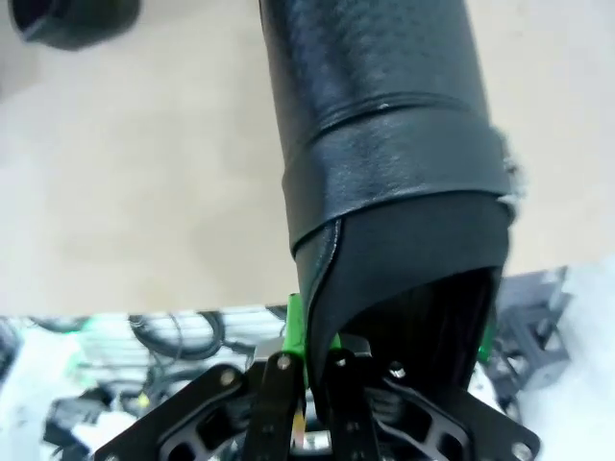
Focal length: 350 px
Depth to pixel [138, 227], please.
33 cm.
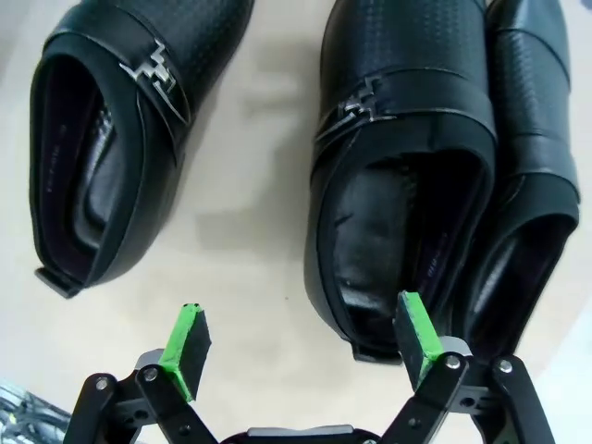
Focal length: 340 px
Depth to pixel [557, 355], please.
23 cm.
